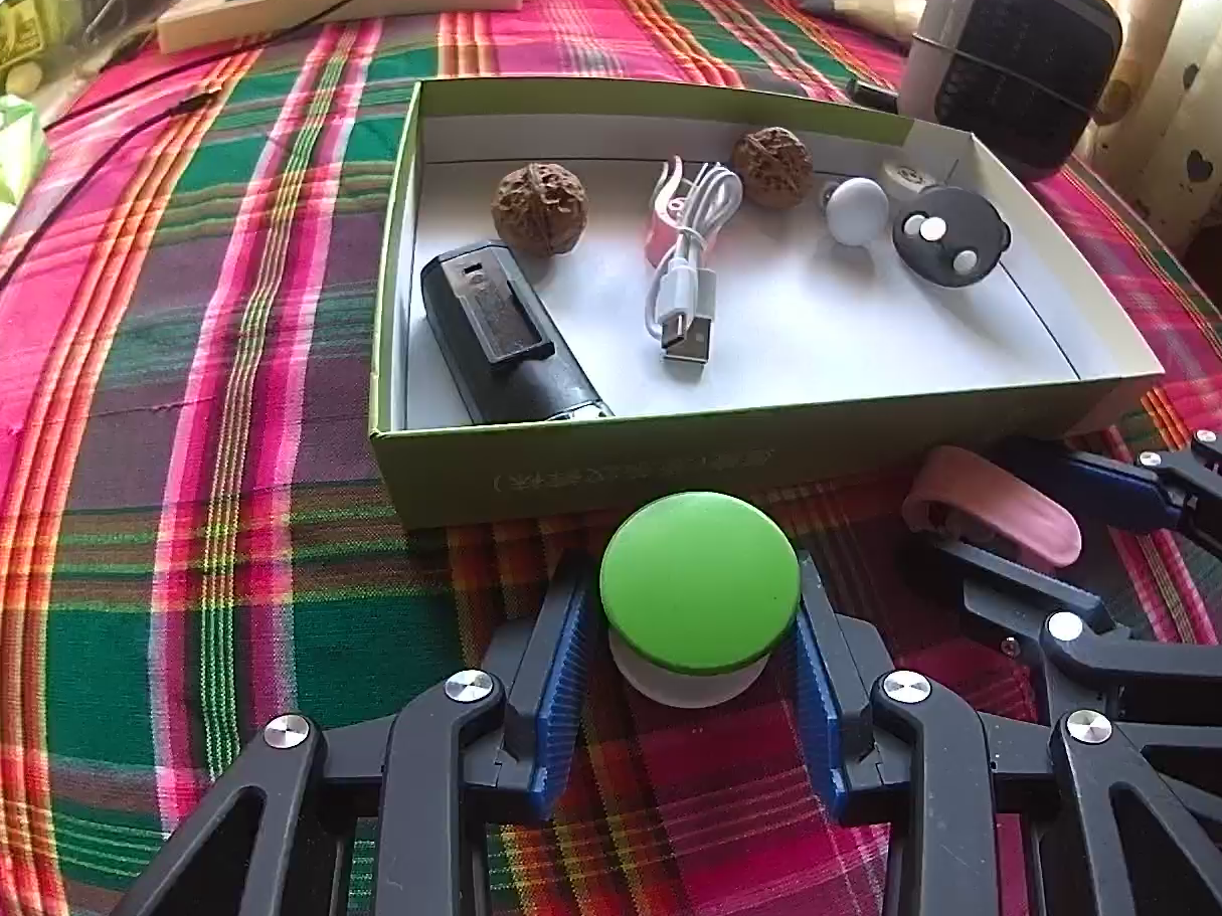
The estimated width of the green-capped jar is 3.3 cm.
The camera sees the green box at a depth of 11.8 cm.
